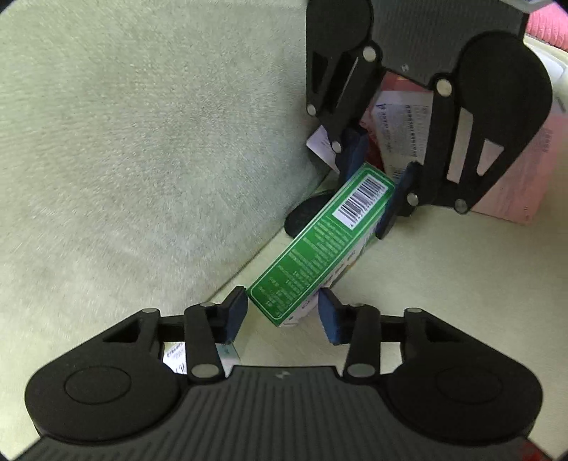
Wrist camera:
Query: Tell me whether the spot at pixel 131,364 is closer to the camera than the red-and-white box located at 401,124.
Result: Yes.
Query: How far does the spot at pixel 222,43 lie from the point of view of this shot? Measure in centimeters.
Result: 12
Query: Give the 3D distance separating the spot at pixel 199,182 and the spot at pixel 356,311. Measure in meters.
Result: 0.11
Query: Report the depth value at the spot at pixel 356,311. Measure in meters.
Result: 0.10
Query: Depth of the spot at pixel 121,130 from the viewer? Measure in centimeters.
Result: 11
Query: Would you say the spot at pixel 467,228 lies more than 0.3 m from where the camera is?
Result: No.
